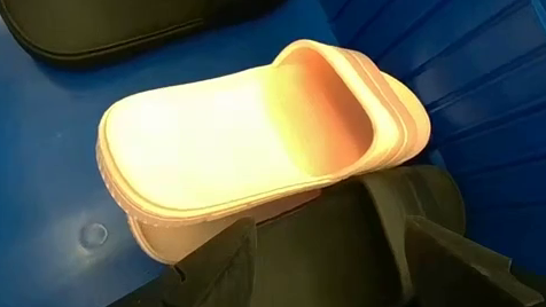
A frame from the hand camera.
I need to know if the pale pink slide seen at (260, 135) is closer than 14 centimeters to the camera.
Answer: nope
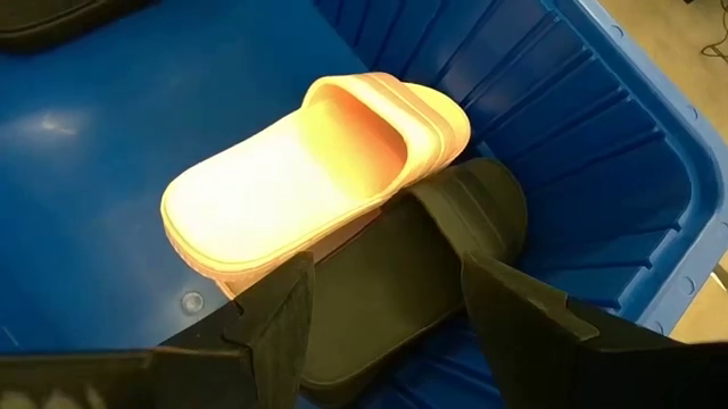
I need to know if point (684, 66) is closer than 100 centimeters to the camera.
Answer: nope
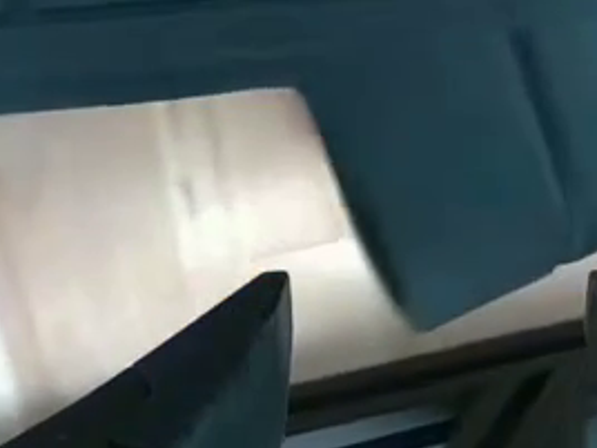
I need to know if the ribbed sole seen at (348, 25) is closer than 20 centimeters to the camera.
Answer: yep
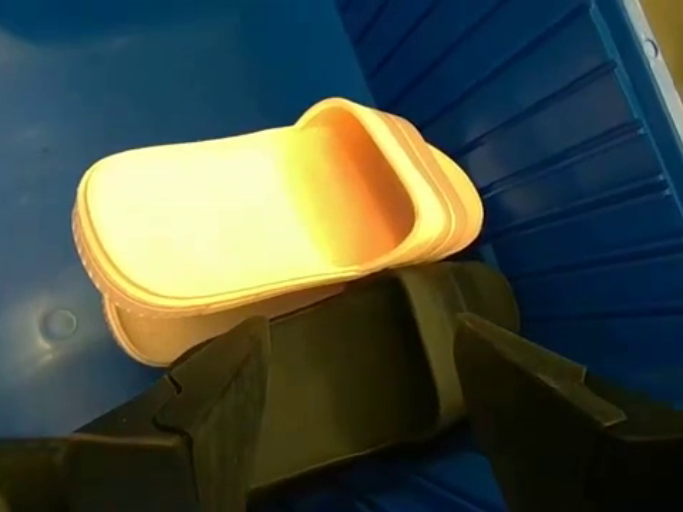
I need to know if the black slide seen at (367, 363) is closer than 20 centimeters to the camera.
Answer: nope
